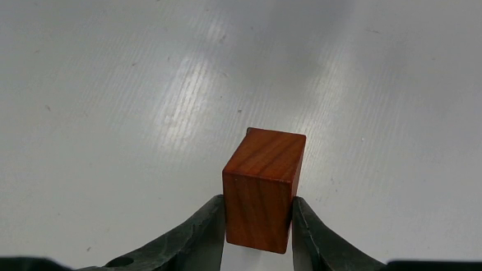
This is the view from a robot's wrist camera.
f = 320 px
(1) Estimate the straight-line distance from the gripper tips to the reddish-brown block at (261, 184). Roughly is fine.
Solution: 2 centimetres
